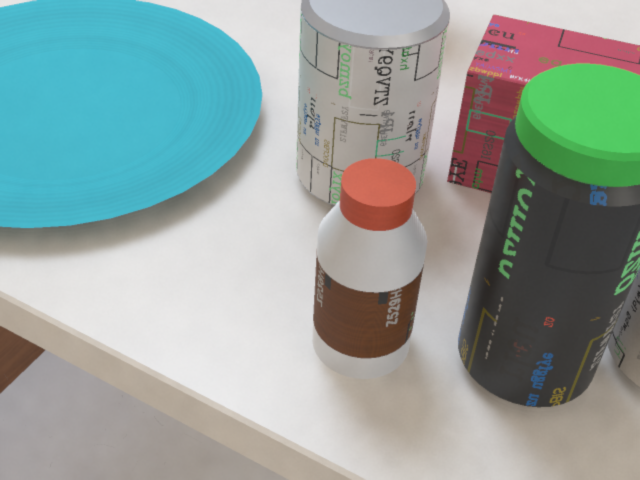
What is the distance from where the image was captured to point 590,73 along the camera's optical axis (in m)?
0.329

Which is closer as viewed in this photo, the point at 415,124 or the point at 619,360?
the point at 619,360

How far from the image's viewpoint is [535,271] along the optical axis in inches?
13.18

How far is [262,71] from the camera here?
0.581 meters

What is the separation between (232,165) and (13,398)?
37.61 inches

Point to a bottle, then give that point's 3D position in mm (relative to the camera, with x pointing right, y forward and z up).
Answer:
(368, 271), at (20, 354, -13)

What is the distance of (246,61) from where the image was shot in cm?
56.2

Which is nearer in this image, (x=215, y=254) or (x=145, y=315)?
(x=145, y=315)

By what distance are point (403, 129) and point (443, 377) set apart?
5.01 inches

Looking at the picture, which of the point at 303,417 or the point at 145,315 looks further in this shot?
the point at 145,315

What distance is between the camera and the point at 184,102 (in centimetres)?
54.3

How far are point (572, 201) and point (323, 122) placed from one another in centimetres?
17.2

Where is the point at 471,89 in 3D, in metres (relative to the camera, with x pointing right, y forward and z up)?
(0.079, 0.459, 0.079)

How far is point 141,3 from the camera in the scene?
0.609 m

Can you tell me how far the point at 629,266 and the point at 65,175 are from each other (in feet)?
1.006

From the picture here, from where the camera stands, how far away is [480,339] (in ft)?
1.247

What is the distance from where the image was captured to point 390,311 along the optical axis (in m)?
0.372

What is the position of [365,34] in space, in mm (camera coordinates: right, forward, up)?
(21, 409, 96)
